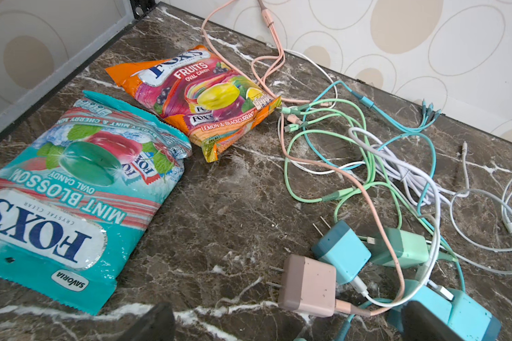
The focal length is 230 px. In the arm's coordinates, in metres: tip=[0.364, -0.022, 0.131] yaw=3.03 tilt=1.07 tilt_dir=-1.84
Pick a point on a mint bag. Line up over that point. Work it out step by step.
Mint bag: at (50, 207)
Going straight down, the gripper lands at: (246, 332)
Error right in the image ≈ -0.161 m
Error up in the image ≈ 0.077 m
Image right, in the arm's axes = (cos(yaw), sin(yaw)) = (cos(3.03), sin(3.03)) = (-0.994, 0.111)
Image up, in the arm's axes = (-sin(yaw), cos(yaw)) = (-0.111, -0.994)
Move = error right × image right + error up × image up = -0.161 × (-0.994, 0.111) + 0.077 × (-0.111, -0.994) = (0.151, -0.094) m
Goal = tip + move = (0.364, -0.022) + (0.151, -0.094) = (0.515, -0.116) m
Distance to move = √(0.151² + (-0.094)²) = 0.178 m
Already lined up (within 0.02 m)? 0.178 ≥ 0.02, so no
